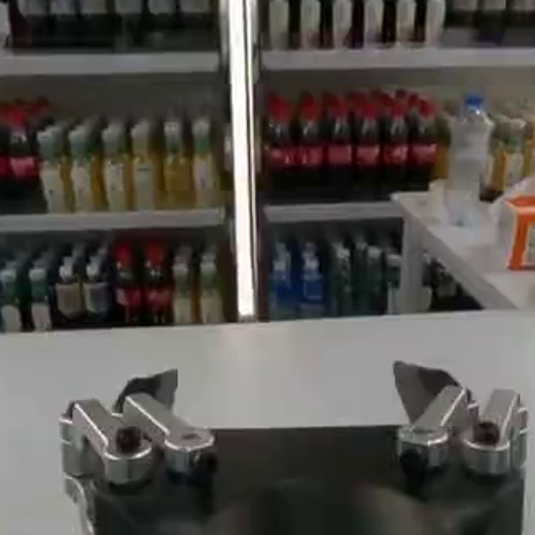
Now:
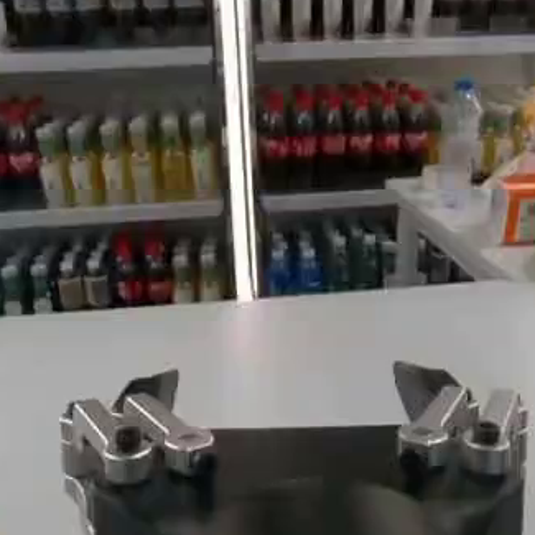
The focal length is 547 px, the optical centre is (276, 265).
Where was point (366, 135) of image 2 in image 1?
[373, 147]
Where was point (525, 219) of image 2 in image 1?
[534, 244]
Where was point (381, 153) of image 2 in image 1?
[387, 166]
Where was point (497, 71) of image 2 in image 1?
[510, 84]
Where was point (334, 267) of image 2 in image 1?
[337, 279]
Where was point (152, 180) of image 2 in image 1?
[153, 186]
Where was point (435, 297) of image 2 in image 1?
[440, 325]
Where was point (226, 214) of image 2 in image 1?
[228, 223]
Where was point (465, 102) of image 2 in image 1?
[474, 118]
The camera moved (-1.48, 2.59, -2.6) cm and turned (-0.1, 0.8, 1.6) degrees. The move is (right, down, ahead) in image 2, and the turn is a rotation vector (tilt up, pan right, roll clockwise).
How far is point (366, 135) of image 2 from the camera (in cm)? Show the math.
Match in image 1: (373, 147)
Lens distortion: small
Without the rotation = (373, 147) rotated by (0.1, -0.8, -1.6) degrees = (362, 144)
Disparity in y = 144 - 135 = 9 px, too small to triangulate
Estimated depth: about 133.8 cm
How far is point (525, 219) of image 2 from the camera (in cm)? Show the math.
Match in image 1: (534, 244)
Lens distortion: small
Without the rotation = (534, 244) rotated by (0.1, -0.8, -1.6) degrees = (524, 236)
Disparity in y = 236 - 219 = 17 px
Pixels from centre = 236 - 265 = -29 px
Depth = (focal length * move down - pixels from centre * move ahead) / disparity = (547 * 2.59 - (-29) * (-2.6)) / 17 = (1416.73 - 75.4) / 17 = 1341.33 / 17 = 78.9 cm
